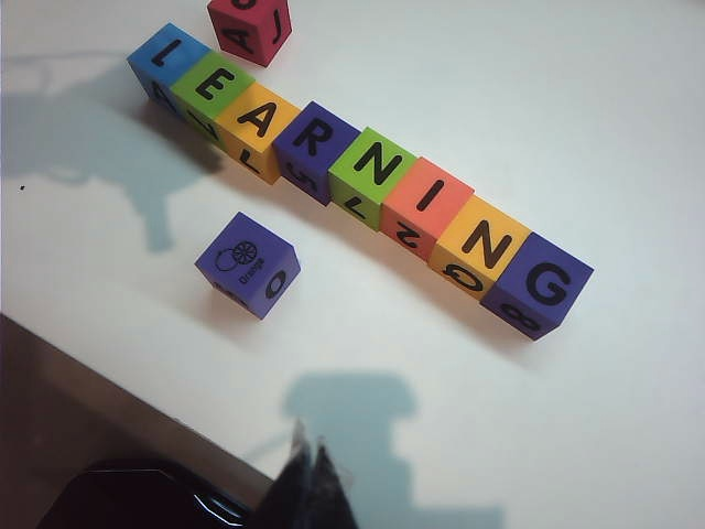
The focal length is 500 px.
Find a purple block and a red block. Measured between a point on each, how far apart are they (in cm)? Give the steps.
Purple block: pixel (534, 292), depth ≈ 35.6 cm
Red block: pixel (253, 28), depth ≈ 44.0 cm
Difference in the image plane ≈ 31.3 cm
Depth difference = 44.0 - 35.6 = 8.4 cm
Total distance = √(difference in the image plane² + depth difference²) = √(31.3² + 8.4²) = 32.4 cm
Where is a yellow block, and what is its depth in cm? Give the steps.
Position in the image: (483, 237)
Edge pixels: (452, 281), (501, 212)
Span in pixels = √((501 - 452)² + (281 - 212)²) = 85 px
True span ≈ 6.6 cm
Depth = focal length · true span / span in pixels = 500 · 6.6 / 85 = 38.8 cm
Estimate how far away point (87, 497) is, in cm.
96.6
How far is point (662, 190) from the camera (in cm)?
44.0
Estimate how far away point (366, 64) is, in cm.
48.7
